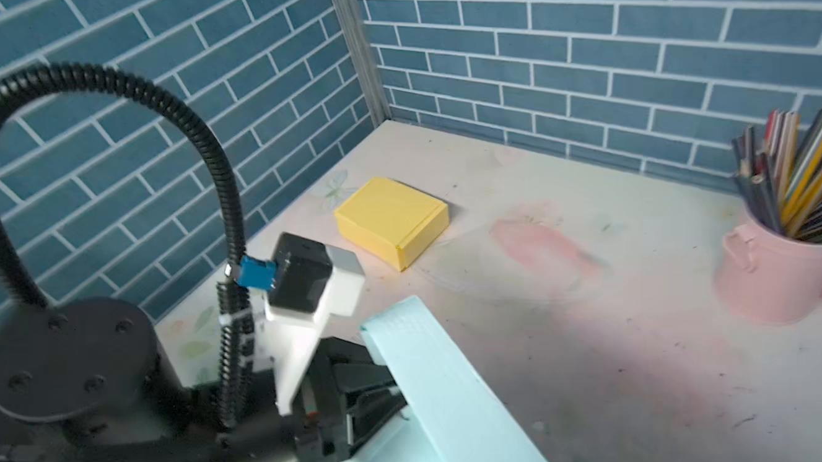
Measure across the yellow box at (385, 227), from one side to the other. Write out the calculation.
Real span ≈ 11.2 cm
Edge pixels: (371, 252), (409, 187)
Apparent span = √((409 - 371)² + (252 - 187)²) = 75 px
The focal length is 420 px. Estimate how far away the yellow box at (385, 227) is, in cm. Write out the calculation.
Depth = focal length · real span / apparent span = 420 · 11.2 / 75 = 62.7 cm
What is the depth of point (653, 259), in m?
0.531
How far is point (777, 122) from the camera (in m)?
0.388
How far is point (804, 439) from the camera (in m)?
0.375
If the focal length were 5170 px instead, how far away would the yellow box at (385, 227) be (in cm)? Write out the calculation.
Depth = focal length · real span / apparent span = 5170 · 11.2 / 75 = 772.1 cm
